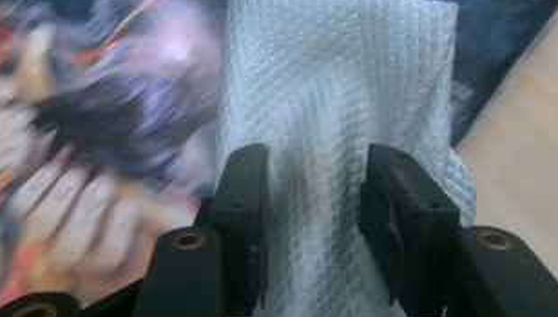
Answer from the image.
(1) Is a folded white cloth in the frame?
Solution: yes
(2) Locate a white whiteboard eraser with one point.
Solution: white whiteboard eraser not found
